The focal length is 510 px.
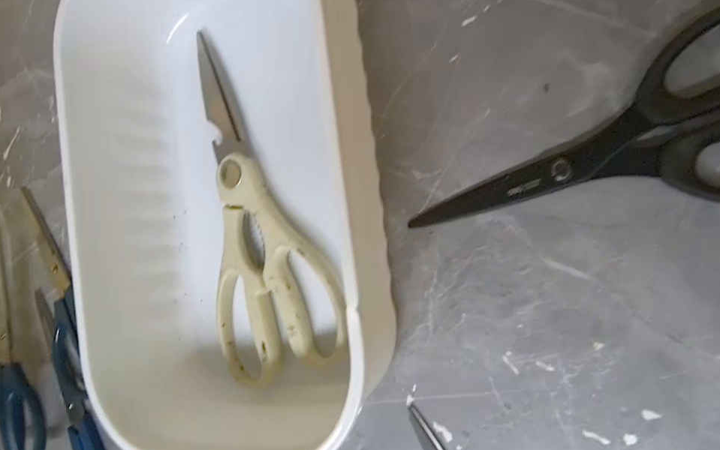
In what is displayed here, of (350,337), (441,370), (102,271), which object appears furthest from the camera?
(102,271)

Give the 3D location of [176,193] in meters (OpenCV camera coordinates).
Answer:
(-0.115, -0.019, 0.314)

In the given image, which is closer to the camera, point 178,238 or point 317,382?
point 317,382

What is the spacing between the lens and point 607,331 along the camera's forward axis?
0.716 feet

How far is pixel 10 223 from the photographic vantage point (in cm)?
39.1

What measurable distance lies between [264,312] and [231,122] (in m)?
0.103

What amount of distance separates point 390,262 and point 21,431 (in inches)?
12.26

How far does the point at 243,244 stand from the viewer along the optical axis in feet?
0.938

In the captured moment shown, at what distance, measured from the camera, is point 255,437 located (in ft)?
0.770

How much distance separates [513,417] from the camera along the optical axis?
0.772 ft

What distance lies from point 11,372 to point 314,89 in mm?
304

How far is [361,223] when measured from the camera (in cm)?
21.3

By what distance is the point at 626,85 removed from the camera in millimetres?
213

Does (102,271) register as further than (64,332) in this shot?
No

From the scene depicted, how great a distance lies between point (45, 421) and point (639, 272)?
402mm

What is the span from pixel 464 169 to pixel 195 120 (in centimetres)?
17.1

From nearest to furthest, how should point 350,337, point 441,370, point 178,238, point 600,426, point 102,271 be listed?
point 350,337 < point 600,426 < point 441,370 < point 102,271 < point 178,238

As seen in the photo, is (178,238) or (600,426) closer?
(600,426)

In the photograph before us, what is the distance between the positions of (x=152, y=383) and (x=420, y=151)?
7.31 inches

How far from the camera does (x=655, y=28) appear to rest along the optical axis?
20.8cm

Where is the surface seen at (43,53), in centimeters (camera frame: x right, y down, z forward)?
(-23.7, -12.0, 37.1)

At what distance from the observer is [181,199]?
0.315 m

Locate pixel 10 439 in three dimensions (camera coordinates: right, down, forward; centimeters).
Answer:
(-25.4, 14.5, 36.7)
